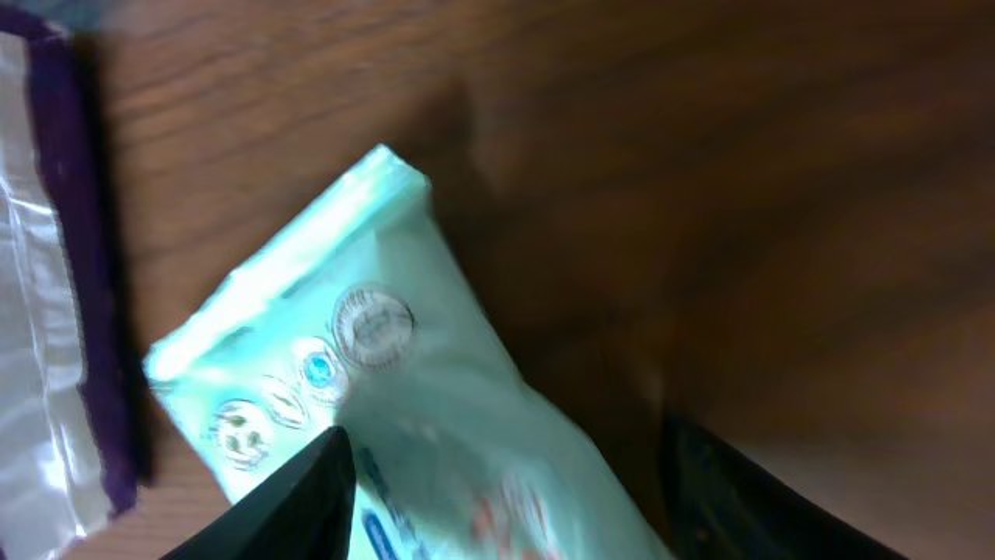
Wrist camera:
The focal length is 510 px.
Q: For someone standing across from the camera and looking straight back at it, is the packet seen at (339,336) to the left or right of the purple package seen at (67,465)?
A: Left.
Q: Which side, left or right, should the arm veer to deliberately nudge the purple package seen at (67,465)?
A: Left.
Q: Which side edge of the image is the packet seen at (339,336) close to, right or left?
A: Left.
